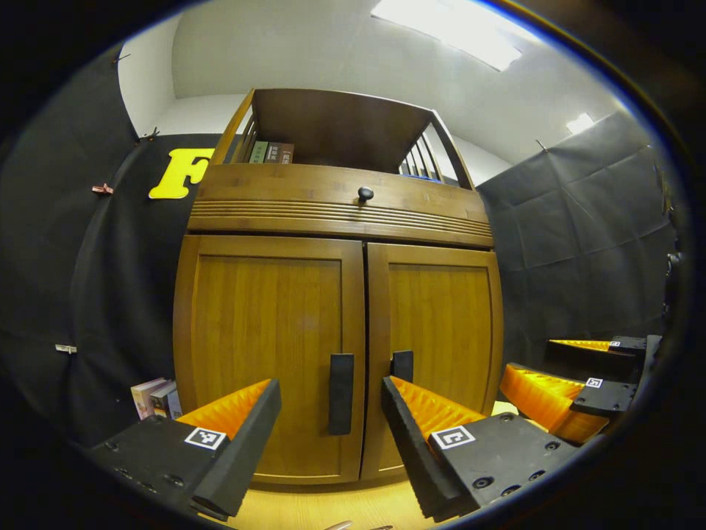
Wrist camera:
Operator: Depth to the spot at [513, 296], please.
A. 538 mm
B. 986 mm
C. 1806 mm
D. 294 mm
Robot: B
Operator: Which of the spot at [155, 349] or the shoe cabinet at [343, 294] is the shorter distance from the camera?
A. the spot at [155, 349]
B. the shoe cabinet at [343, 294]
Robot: B
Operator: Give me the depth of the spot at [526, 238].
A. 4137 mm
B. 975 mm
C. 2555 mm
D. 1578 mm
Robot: B
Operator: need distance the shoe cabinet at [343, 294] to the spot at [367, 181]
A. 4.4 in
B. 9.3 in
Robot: B
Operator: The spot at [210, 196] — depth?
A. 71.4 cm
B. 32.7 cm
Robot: B
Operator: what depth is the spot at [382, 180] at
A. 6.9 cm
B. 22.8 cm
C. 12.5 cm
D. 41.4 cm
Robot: D
